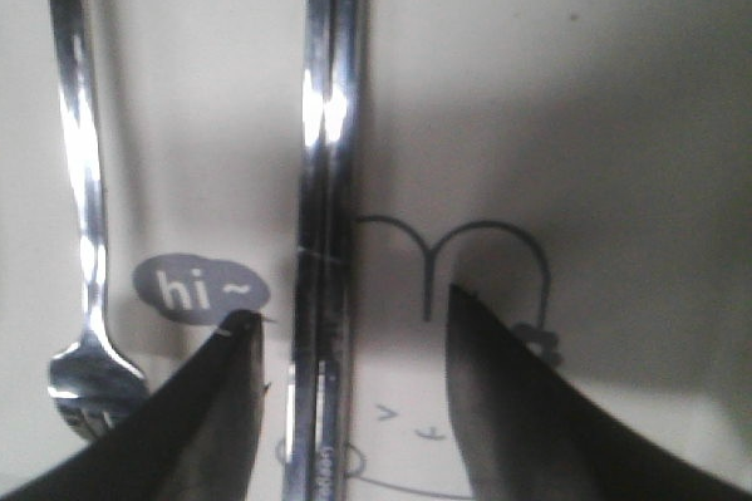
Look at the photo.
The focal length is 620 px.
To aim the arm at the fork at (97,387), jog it 2.2 in to the left and 0.7 in down.
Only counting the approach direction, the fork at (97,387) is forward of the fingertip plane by 0.5 in.
